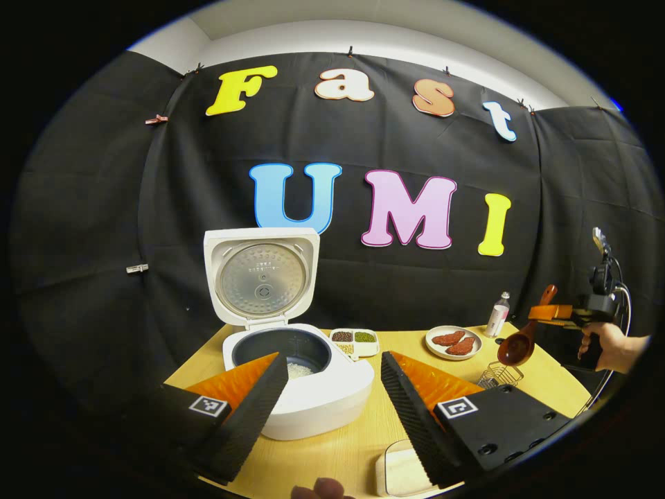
1. From the camera's point of view, which is nearer: the spot at pixel (251, 218) or the spot at pixel (266, 271)? Answer in a sentence.
The nearer to the camera, of the spot at pixel (251, 218) and the spot at pixel (266, 271), is the spot at pixel (266, 271).
2. What distance is the spot at pixel (505, 313) from the camera at (m)? Answer in a sentence.
The camera's distance to the spot at pixel (505, 313) comes out to 0.603 m.
3. The spot at pixel (482, 142) closer than 0.28 m to the lens?
no
4. In this picture, how far from the camera is the spot at pixel (384, 310) (m)? Answer in a sentence.
Looking through the camera, the spot at pixel (384, 310) is about 0.791 m away.
5. What's the camera depth reading for the spot at pixel (518, 317) (m)? Answer in a sentence.
From where the picture was taken, the spot at pixel (518, 317) is about 0.785 m away.
